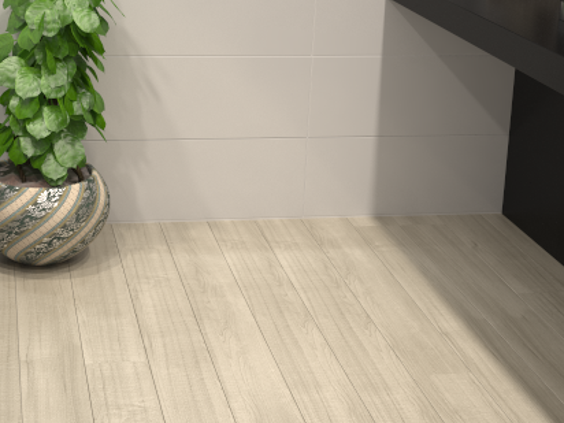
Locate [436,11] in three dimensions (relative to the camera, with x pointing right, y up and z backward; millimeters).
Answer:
(448, 579, -3519)

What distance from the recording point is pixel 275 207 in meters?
4.11

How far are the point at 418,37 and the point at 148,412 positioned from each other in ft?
5.67

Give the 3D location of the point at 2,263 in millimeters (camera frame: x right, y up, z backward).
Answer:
(-837, -156, -3633)

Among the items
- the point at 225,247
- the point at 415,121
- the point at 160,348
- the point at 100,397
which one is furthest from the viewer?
the point at 415,121

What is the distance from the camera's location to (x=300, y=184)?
4.10 metres

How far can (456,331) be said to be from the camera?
133 inches

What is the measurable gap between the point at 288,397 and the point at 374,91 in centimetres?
139

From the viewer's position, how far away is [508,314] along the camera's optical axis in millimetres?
3521

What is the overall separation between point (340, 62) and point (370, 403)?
1.37m

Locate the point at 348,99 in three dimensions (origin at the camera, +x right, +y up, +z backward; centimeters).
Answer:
(22, 37, -404)

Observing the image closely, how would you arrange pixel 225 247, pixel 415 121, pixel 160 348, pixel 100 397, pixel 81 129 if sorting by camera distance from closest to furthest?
pixel 100 397 < pixel 160 348 < pixel 81 129 < pixel 225 247 < pixel 415 121

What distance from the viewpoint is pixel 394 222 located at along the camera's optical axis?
13.7 ft

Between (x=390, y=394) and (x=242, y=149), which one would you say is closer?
(x=390, y=394)

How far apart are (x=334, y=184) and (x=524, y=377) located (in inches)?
46.2

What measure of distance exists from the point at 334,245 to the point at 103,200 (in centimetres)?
79

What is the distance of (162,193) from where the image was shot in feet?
13.1

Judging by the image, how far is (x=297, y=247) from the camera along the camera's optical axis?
390 cm

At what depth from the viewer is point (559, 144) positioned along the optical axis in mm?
3862

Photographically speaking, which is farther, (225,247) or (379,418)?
(225,247)

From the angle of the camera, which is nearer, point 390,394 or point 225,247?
point 390,394

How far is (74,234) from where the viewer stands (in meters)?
3.52

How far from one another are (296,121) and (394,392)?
1.24 metres
